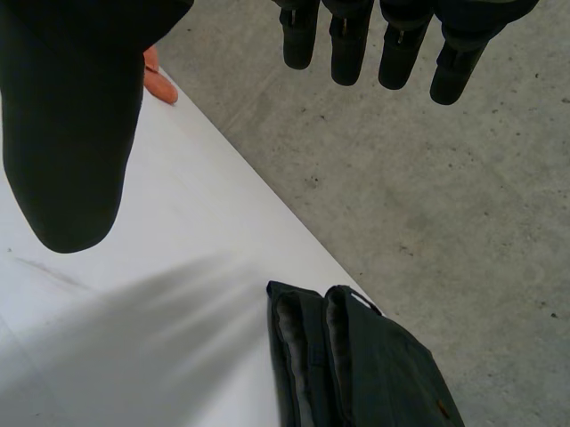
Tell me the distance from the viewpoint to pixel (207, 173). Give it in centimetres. 50.9 cm
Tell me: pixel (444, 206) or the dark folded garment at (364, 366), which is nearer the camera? the dark folded garment at (364, 366)
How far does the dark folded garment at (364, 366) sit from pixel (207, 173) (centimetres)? 34.9 cm
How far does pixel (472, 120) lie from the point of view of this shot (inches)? 22.8 in
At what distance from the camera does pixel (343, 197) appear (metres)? 0.658 m
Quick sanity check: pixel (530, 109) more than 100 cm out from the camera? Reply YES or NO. NO
